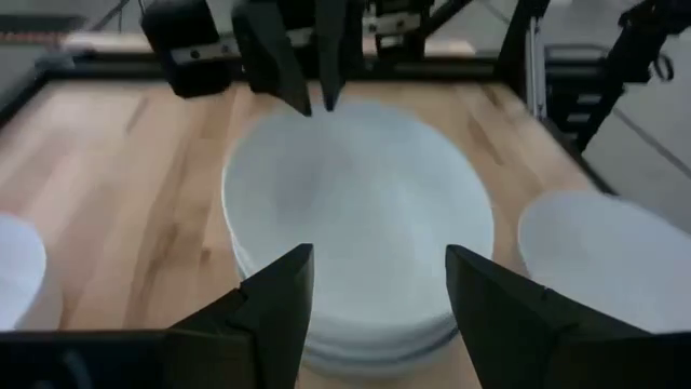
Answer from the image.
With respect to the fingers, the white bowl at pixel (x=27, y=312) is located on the left.
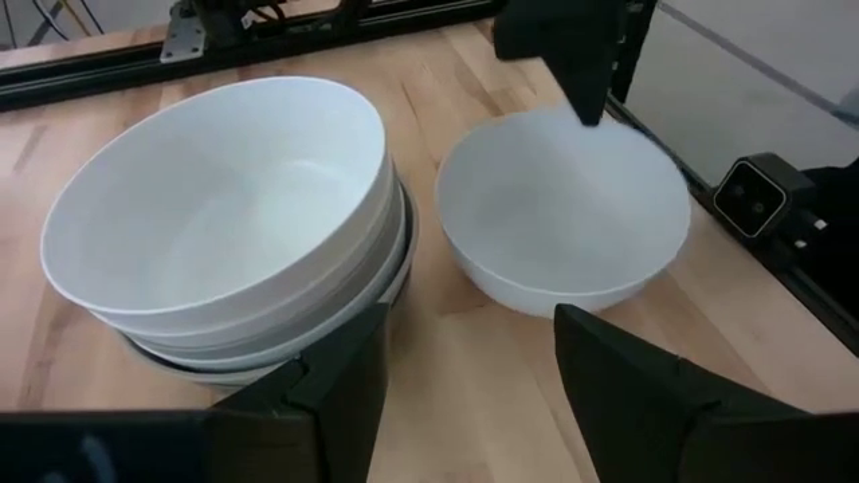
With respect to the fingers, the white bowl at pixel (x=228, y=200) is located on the left.
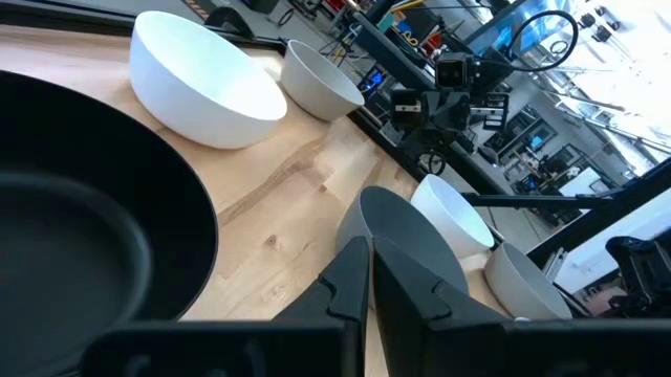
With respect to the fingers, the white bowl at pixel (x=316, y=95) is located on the left.
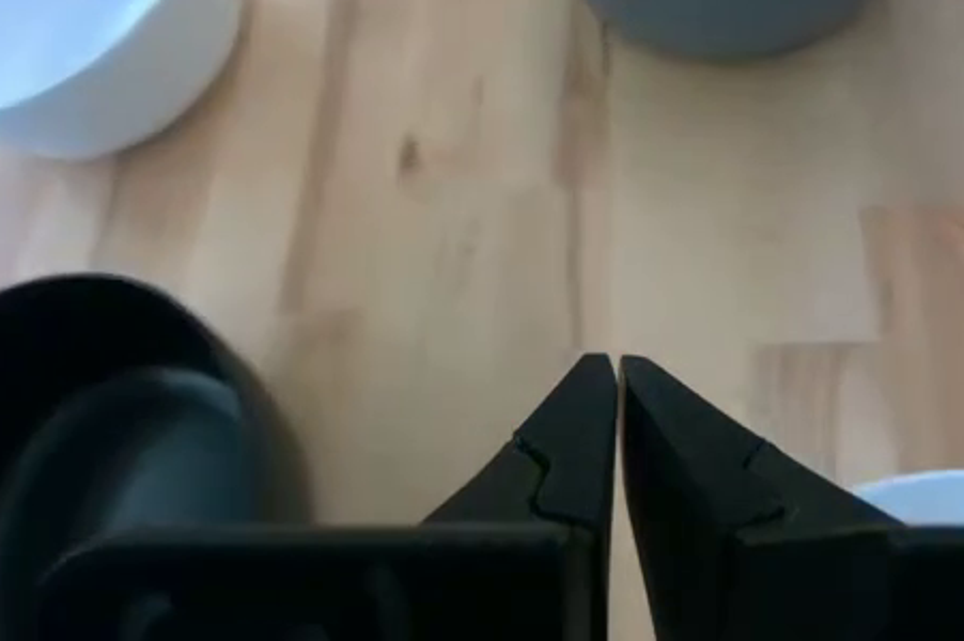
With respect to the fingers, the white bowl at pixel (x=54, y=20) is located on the left.
